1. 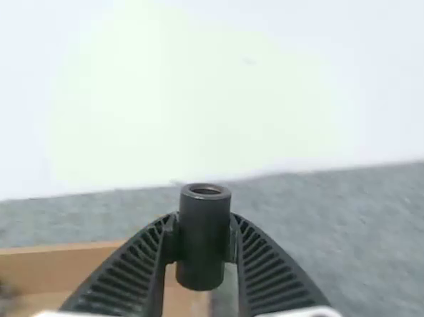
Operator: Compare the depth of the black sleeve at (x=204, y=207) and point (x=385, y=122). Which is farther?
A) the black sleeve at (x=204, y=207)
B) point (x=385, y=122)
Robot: B
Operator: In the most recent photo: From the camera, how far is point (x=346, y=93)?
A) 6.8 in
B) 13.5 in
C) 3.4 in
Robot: B
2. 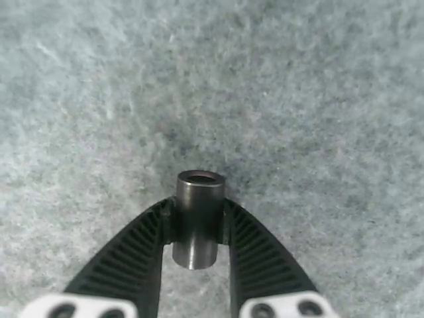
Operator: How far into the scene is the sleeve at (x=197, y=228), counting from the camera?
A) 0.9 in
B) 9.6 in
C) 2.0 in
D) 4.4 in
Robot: D
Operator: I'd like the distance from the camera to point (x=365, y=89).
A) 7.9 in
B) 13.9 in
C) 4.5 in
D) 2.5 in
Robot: C
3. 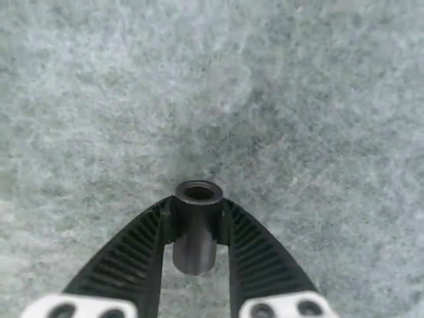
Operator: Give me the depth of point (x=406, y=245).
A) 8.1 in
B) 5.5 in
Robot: B
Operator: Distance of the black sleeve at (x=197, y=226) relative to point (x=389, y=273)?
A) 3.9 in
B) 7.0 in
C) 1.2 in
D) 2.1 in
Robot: A
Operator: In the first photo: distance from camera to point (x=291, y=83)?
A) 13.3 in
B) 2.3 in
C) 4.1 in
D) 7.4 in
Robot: A
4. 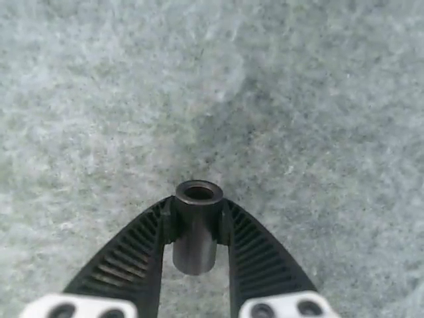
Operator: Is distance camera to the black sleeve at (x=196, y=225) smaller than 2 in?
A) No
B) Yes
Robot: A
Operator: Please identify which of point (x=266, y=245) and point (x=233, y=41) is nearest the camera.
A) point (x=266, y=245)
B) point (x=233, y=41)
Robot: A
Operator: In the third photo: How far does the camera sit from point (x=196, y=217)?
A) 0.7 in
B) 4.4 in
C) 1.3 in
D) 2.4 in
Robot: B
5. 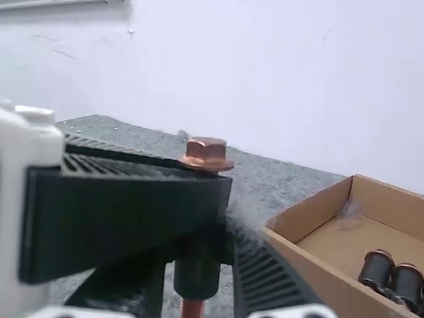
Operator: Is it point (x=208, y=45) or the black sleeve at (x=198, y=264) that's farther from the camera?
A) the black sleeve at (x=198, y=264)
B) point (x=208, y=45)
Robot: B
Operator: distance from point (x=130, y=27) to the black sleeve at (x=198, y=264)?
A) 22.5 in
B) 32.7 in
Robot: A
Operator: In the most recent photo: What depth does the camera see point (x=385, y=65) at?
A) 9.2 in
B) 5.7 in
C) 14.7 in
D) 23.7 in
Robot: C
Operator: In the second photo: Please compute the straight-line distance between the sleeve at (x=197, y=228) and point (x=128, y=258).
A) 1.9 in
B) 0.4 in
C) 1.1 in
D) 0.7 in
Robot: C
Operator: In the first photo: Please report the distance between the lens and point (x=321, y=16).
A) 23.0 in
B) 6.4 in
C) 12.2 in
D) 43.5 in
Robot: C
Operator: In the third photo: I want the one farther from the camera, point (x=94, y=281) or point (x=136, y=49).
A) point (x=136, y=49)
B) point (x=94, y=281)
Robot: A
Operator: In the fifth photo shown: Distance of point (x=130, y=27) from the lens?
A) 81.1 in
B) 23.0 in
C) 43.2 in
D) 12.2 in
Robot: B
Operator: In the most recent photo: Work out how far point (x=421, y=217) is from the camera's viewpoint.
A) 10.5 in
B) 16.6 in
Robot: A
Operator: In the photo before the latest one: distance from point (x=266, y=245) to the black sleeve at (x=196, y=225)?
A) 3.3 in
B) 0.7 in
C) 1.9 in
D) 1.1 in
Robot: D
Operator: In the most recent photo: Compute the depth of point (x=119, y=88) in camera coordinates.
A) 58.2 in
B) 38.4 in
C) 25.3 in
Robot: C
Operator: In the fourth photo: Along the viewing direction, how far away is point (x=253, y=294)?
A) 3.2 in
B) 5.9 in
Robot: A
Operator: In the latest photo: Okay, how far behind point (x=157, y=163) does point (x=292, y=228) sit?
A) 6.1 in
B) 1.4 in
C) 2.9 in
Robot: A
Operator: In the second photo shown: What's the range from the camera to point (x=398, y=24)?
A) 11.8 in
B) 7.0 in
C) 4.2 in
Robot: C
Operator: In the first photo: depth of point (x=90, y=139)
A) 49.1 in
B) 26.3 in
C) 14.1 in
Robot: C
